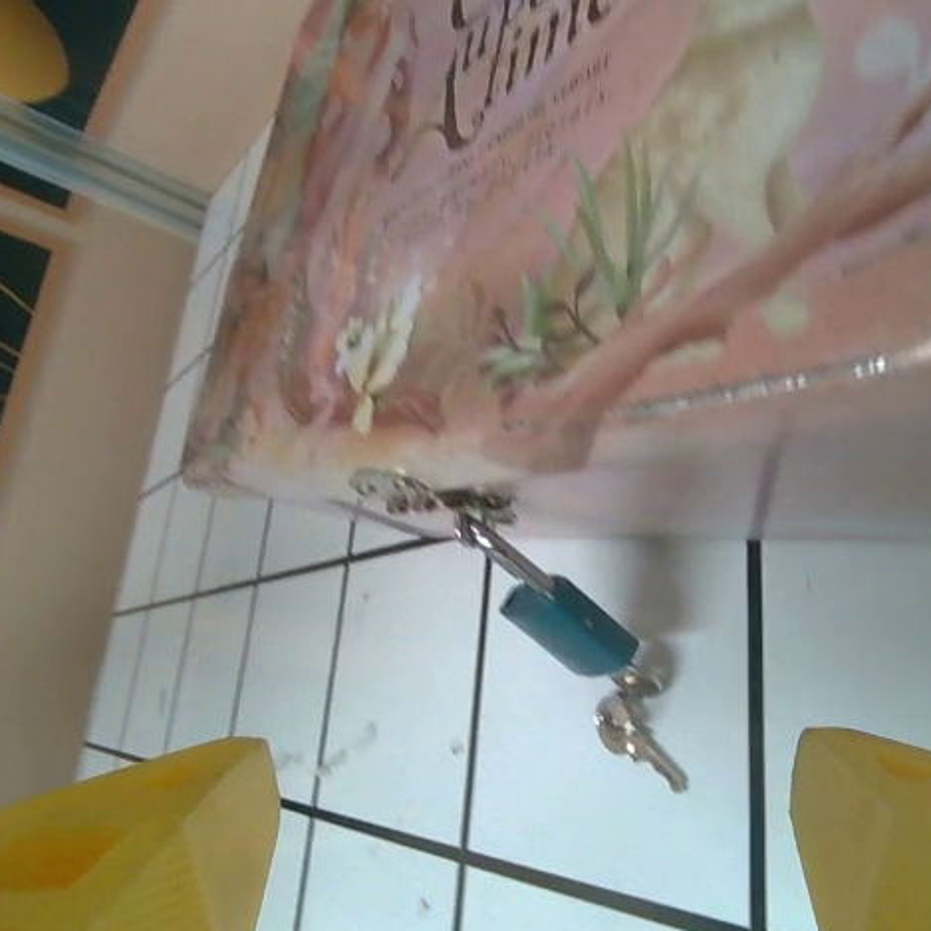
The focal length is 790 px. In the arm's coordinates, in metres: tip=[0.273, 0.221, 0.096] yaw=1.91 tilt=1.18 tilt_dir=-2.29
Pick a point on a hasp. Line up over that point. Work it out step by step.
Hasp: at (417, 495)
Going straight down, the gripper lands at: (533, 774)
Offset right in the picture: about -0.045 m
Offset up in the picture: about 0.058 m
Picture right, in the arm's axes = (cos(yaw), sin(yaw)) = (cos(1.91), sin(1.91)) = (-0.333, 0.943)
Picture up, in the arm's axes = (-sin(yaw), cos(yaw)) = (-0.943, -0.333)
Move = offset right * picture right + offset up * picture up = -0.045 * (-0.333, 0.943) + 0.058 * (-0.943, -0.333) = (-0.040, -0.062) m
New position = tip + move = (0.273, 0.221) + (-0.040, -0.062) = (0.233, 0.159) m
Length of the move = sqrt((-0.040)^2 + (-0.062)^2) = 0.074 m
Lined up already (within 0.02 m)? 0.074 >= 0.02, so no
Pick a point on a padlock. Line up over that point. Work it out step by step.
Padlock: at (572, 624)
Going straight down, the gripper lands at: (533, 774)
Offset right in the picture: about -0.047 m, after correcting for the viewing angle (in raw pixels, the point is right of the landing spot)
Offset up in the picture: about 0.040 m
Picture right, in the arm's axes = (cos(yaw), sin(yaw)) = (cos(1.91), sin(1.91)) = (-0.333, 0.943)
Picture up, in the arm's axes = (-sin(yaw), cos(yaw)) = (-0.943, -0.333)
Move = offset right * picture right + offset up * picture up = -0.047 * (-0.333, 0.943) + 0.040 * (-0.943, -0.333) = (-0.022, -0.058) m
New position = tip + move = (0.273, 0.221) + (-0.022, -0.058) = (0.251, 0.163) m
Length of the move = sqrt((-0.022)^2 + (-0.058)^2) = 0.062 m
Lined up already (within 0.02 m)? 0.062 >= 0.02, so no
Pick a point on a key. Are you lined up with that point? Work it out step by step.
Key: at (644, 741)
Going straight down, the gripper lands at: (533, 774)
Offset right in the picture: about -0.057 m, after correcting for the viewing angle (in raw pixels, the point is right of the landing spot)
Offset up in the picture: about 0.019 m
Picture right, in the arm's axes = (cos(yaw), sin(yaw)) = (cos(1.91), sin(1.91)) = (-0.333, 0.943)
Picture up, in the arm's axes = (-sin(yaw), cos(yaw)) = (-0.943, -0.333)
Move = offset right * picture right + offset up * picture up = -0.057 * (-0.333, 0.943) + 0.019 * (-0.943, -0.333) = (0.001, -0.060) m
New position = tip + move = (0.273, 0.221) + (0.001, -0.060) = (0.274, 0.161) m
Length of the move = sqrt(0.001^2 + (-0.060)^2) = 0.060 m
Lined up (within 0.02 m)? 0.060 >= 0.02, so no
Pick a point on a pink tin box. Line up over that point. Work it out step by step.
Pink tin box: at (677, 241)
Going straight down, the gripper lands at: (533, 774)
Offset right in the picture: about 0.033 m
Offset up in the picture: about 0.057 m
Picture right, in the arm's axes = (cos(yaw), sin(yaw)) = (cos(1.91), sin(1.91)) = (-0.333, 0.943)
Picture up, in the arm's axes = (-sin(yaw), cos(yaw)) = (-0.943, -0.333)
Move = offset right * picture right + offset up * picture up = 0.033 * (-0.333, 0.943) + 0.057 * (-0.943, -0.333) = (-0.065, 0.012) m
New position = tip + move = (0.273, 0.221) + (-0.065, 0.012) = (0.208, 0.233) m
Length of the move = sqrt((-0.065)^2 + 0.012^2) = 0.066 m
Lined up already (within 0.02 m)? 0.066 >= 0.02, so no
